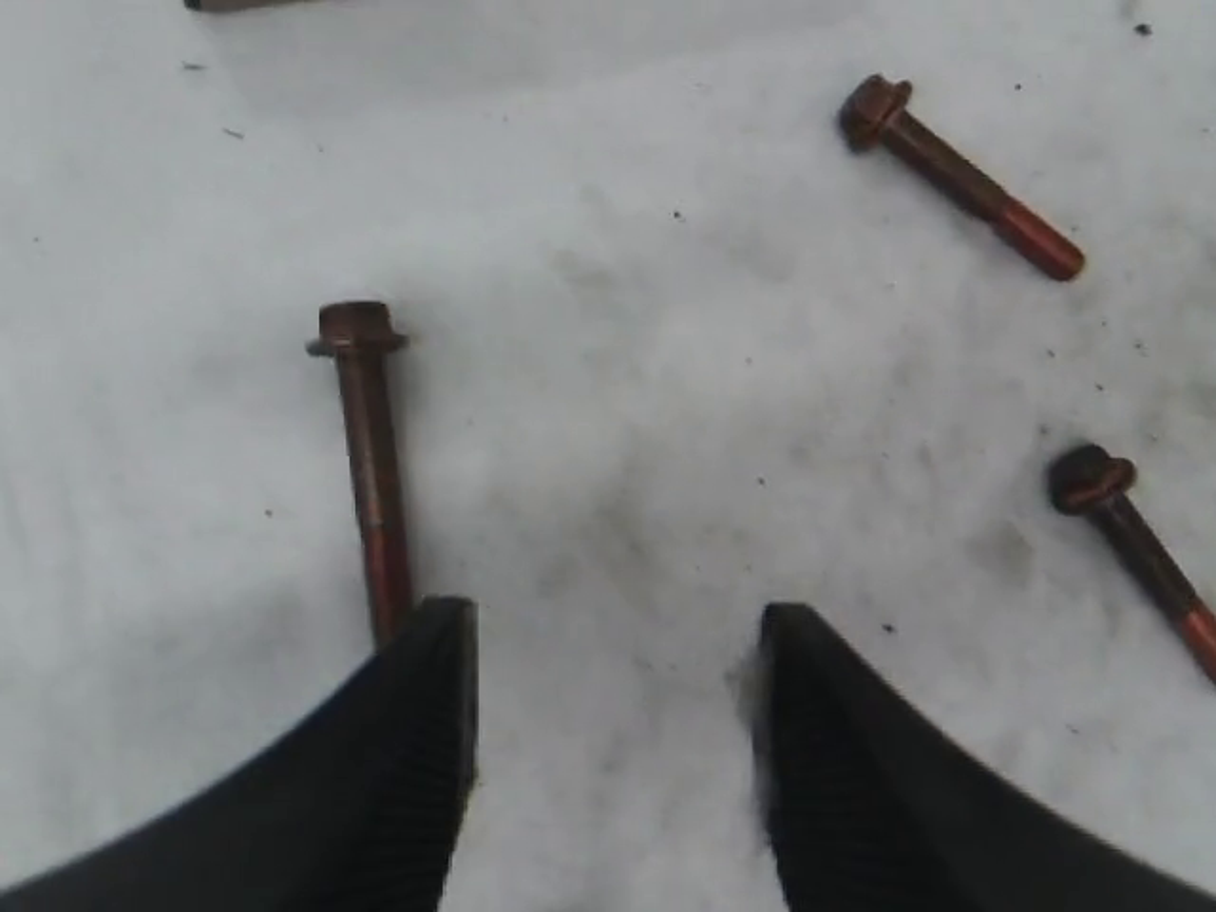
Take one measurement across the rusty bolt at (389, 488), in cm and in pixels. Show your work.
True size ≈ 6.2 cm
Opposite edges: (348, 302), (413, 597)
Size in pixels = √((413 − 348)² + (597 − 302)²) = 302 px
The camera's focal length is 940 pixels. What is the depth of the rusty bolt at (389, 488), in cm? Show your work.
Depth = focal length × true size / size in pixels = 940 × 6.2 / 302 = 19.3 cm
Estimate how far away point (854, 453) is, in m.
0.22
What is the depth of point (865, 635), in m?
0.22
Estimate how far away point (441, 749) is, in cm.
10.2
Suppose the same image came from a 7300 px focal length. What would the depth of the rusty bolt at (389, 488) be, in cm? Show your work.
Depth = focal length × true size / size in pixels = 7300 × 6.2 / 302 = 149.9 cm
